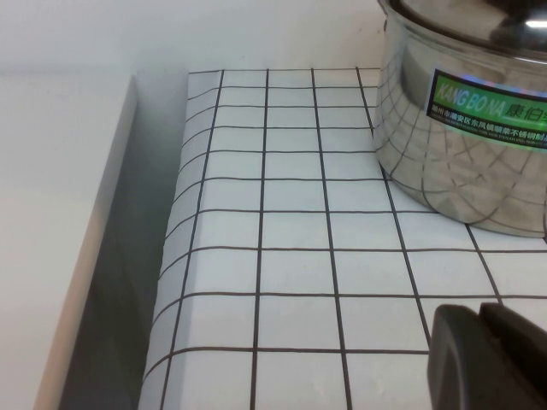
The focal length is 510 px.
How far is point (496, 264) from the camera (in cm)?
31.4
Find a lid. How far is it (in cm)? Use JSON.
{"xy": [508, 25], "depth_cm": 27.5}
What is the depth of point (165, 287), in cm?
30.9
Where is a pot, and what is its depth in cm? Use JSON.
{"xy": [460, 121], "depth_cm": 31.4}
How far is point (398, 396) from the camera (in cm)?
25.1
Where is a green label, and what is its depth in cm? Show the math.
Position in the image: (494, 113)
Opposite edges: (484, 137), (496, 87)
Size in the image = √((496 − 484)² + (137 − 87)²) = 51 px
Real size ≈ 3.1 cm
Depth = focal length × real size ÷ size in the image = 510 × 3.1 ÷ 51 = 31.0 cm
